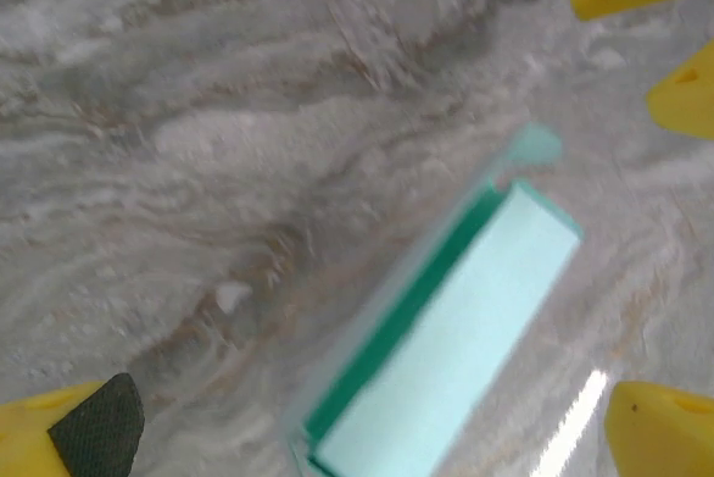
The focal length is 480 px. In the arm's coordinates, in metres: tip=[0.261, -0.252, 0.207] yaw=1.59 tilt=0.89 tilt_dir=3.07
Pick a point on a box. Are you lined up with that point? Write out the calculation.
Box: at (452, 356)
Going straight down, the gripper lands at: (343, 429)
Error right in the picture ≈ 0.044 m
Error up in the picture ≈ 0.027 m
Picture right, in the arm's axes = (cos(yaw), sin(yaw)) = (cos(1.59), sin(1.59)) = (-0.019, 1.000)
Picture up, in the arm's axes = (-sin(yaw), cos(yaw)) = (-1.000, -0.019)
Move = error right * picture right + error up * picture up = 0.044 * (-0.019, 1.000) + 0.027 * (-1.000, -0.019) = (-0.028, 0.043) m
Goal = tip + move = (0.261, -0.252) + (-0.028, 0.043) = (0.233, -0.209) m
Length of the move = sqrt((-0.028)^2 + 0.043^2) = 0.051 m
Lined up (within 0.02 m)? 0.051 >= 0.02, so no
